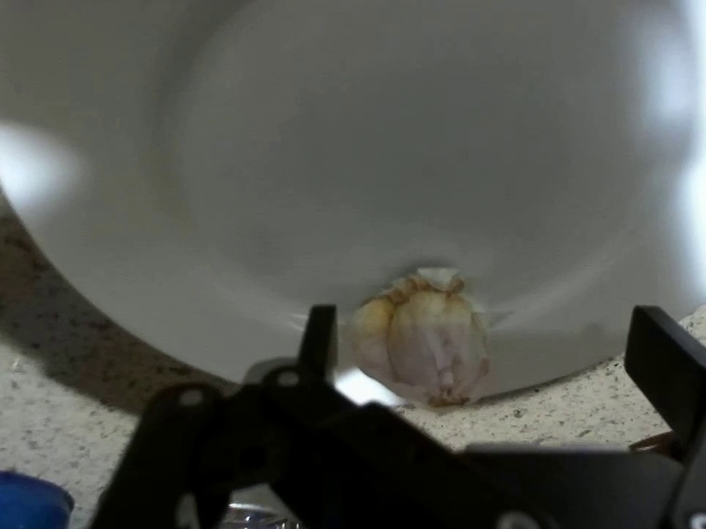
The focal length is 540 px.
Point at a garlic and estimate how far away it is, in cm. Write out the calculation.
Position in the image: (426, 345)
Opposite edges: (389, 286), (457, 404)
Apparent span = sqrt((457 - 389)^2 + (404 - 286)^2) = 136 px
Actual span ≈ 4.7 cm
Depth = focal length * actual span / apparent span = 540 * 4.7 / 136 = 18.7 cm
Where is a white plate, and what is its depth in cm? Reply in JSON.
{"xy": [419, 148], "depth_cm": 15.1}
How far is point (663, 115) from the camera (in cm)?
14.7
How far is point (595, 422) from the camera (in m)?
0.307
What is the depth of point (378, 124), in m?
0.145
